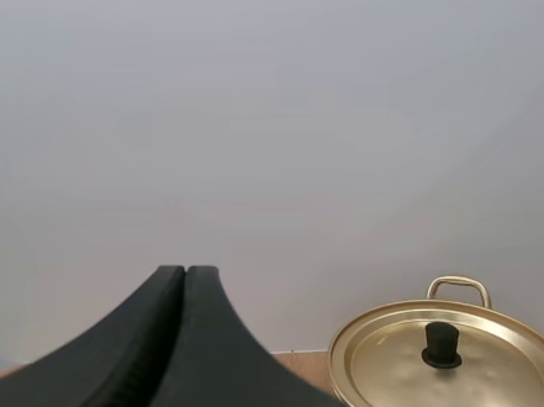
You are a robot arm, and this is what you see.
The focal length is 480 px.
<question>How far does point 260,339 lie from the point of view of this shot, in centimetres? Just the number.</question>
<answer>52.2</answer>
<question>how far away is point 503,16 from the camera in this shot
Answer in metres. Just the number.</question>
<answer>0.407</answer>
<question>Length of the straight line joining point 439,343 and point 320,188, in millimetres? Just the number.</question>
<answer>170</answer>
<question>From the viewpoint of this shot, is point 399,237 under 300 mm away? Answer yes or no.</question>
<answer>no</answer>
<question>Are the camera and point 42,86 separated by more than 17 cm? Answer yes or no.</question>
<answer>yes</answer>
